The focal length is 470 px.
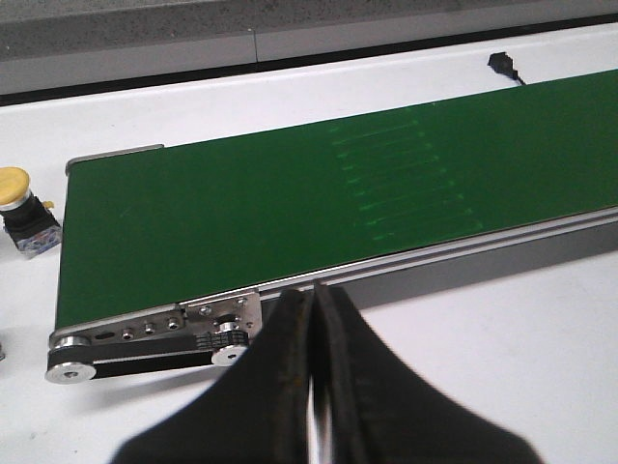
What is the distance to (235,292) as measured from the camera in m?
0.318

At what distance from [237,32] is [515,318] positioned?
0.411 meters

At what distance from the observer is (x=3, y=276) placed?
0.404 metres

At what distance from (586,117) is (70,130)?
512mm

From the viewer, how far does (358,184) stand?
1.241 feet

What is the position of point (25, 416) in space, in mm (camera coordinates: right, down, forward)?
(-198, 142, 335)

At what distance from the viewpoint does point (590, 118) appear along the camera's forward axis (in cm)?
43.4

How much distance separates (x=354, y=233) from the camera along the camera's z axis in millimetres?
348

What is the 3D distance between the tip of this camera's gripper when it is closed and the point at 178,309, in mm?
214

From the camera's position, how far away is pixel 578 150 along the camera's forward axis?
0.405 metres

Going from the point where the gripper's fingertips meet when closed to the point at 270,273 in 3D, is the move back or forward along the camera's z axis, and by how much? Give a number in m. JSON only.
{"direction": "forward", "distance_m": 0.210}

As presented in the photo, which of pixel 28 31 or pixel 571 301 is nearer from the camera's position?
pixel 571 301

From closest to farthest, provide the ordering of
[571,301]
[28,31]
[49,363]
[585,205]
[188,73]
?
[49,363] → [585,205] → [571,301] → [28,31] → [188,73]

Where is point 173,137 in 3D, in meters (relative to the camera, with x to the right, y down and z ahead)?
(-0.146, -0.080, 0.511)

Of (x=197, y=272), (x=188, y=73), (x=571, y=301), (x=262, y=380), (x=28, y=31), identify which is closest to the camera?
(x=262, y=380)

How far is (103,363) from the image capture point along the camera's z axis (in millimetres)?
298

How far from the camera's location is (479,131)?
417mm

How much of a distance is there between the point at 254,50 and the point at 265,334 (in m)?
0.527

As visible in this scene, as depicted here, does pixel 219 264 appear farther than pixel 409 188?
No

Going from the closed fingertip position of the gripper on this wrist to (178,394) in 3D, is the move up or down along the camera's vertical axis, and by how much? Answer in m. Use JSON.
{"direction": "down", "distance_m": 0.098}

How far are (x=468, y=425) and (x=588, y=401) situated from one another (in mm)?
354

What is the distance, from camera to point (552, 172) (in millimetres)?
385

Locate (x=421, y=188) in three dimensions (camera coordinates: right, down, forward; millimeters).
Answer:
(88, -18, 375)

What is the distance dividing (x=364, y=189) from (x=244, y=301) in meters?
0.128

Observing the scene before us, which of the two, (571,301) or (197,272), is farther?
(571,301)

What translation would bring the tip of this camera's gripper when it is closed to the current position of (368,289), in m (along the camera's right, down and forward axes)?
(0.046, 0.026, 0.250)

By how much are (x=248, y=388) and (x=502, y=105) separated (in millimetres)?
430
